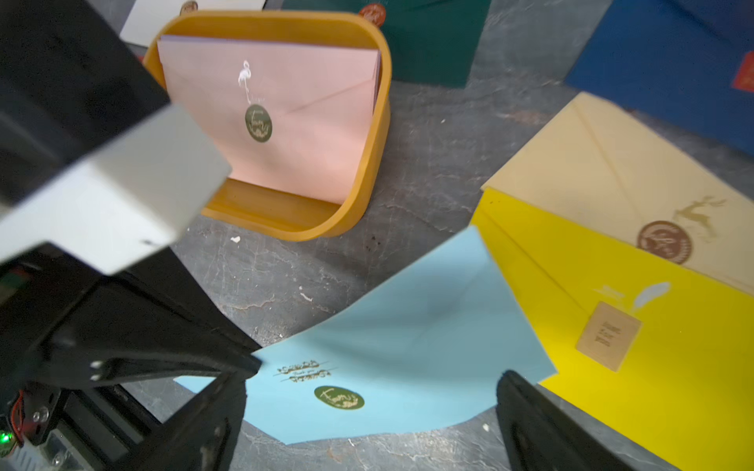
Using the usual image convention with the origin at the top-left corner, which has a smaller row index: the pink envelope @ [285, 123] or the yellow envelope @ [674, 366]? the pink envelope
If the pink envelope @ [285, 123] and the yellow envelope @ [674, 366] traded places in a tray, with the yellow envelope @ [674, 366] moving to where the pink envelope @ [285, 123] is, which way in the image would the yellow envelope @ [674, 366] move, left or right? left
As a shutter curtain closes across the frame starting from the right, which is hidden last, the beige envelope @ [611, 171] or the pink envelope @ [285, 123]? the pink envelope
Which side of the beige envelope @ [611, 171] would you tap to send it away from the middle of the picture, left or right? left
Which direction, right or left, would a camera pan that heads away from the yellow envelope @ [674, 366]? left
